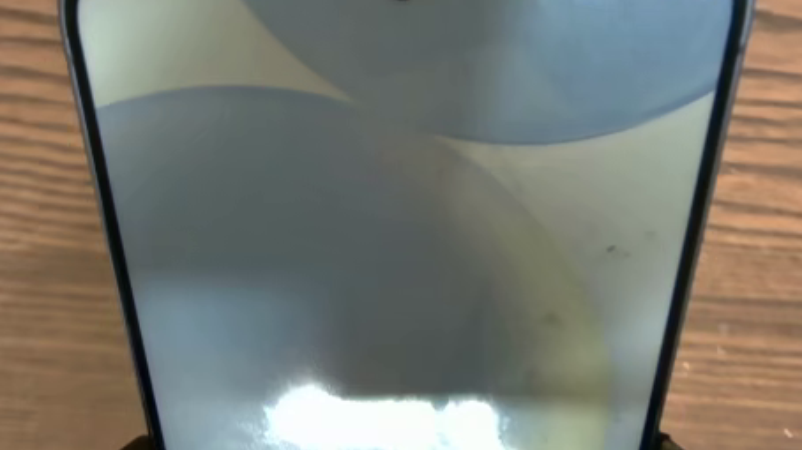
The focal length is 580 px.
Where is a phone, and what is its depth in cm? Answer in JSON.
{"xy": [403, 131], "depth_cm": 6.9}
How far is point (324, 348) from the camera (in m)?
0.079
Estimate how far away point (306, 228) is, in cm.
7.3
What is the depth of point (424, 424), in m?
0.084
